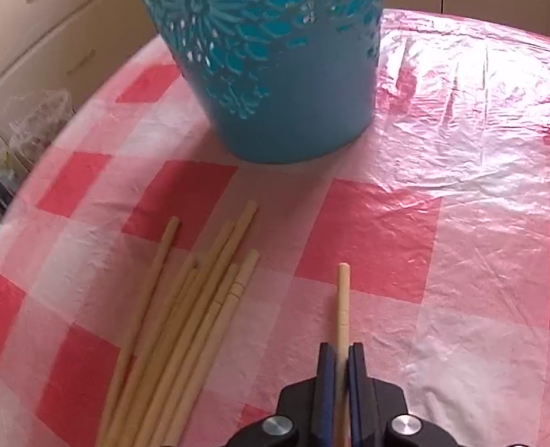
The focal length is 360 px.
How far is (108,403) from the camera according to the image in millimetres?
136

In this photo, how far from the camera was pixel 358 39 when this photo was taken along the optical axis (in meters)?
0.14

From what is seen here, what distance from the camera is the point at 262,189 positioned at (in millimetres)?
188

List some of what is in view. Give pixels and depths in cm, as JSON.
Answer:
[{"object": "basket", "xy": [260, 19], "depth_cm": 12.2}, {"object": "single wooden chopstick", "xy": [342, 302], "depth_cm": 13.5}]

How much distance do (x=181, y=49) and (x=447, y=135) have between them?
14.4 cm

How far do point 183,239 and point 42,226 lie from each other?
13.1 centimetres

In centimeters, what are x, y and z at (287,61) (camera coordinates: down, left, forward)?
(-6.7, -0.3, 14.0)

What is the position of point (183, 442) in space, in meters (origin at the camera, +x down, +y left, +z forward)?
(0.083, 0.040, 0.121)

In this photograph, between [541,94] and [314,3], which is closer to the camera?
[314,3]

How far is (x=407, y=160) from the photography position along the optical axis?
176 mm

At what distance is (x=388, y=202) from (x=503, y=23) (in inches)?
40.03

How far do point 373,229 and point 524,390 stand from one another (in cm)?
9.4

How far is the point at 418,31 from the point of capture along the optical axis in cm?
25.5

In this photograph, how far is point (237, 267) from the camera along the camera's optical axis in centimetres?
16.1

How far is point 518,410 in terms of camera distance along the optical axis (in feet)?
0.31

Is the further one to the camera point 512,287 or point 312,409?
point 512,287

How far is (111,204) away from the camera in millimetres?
214

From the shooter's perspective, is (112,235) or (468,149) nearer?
(468,149)
